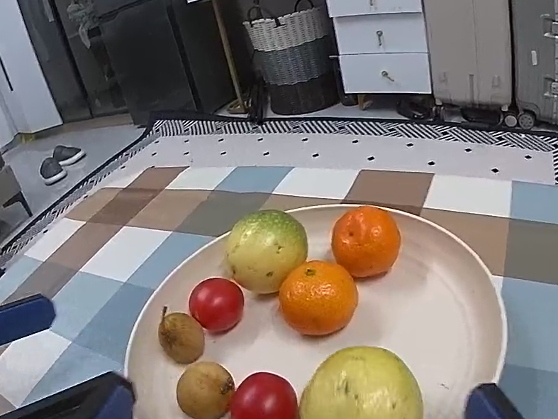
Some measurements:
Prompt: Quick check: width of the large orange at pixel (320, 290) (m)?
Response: 0.046 m

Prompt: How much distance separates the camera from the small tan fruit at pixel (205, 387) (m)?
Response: 0.222 m

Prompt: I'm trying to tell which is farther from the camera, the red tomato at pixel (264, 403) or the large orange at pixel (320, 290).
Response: the large orange

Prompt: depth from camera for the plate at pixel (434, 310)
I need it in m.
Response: 0.259 m

